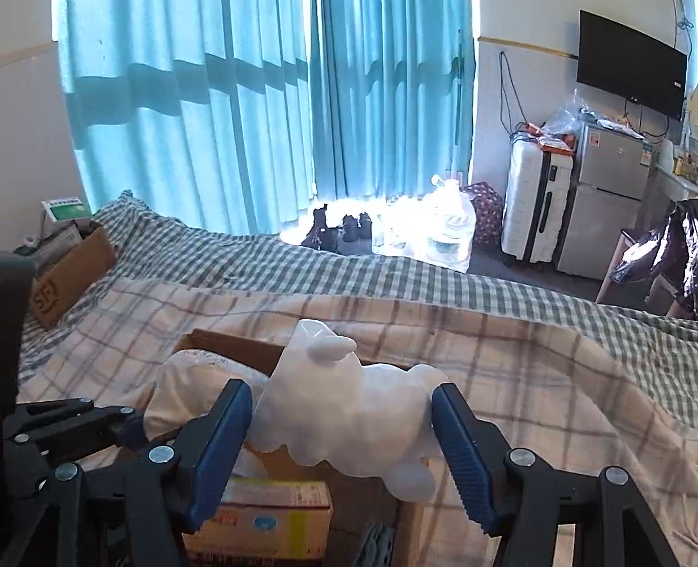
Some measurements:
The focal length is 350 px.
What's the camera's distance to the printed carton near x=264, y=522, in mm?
About 168 mm.

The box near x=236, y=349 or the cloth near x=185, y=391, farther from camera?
The farther one is the box.

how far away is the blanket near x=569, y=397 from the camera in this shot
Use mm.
Roughly 266 mm from the viewpoint.

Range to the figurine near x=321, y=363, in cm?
About 11.1 cm from the camera.

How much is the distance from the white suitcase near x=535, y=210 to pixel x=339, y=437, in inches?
I'd say 66.7 in.

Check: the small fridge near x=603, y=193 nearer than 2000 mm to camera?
Yes.

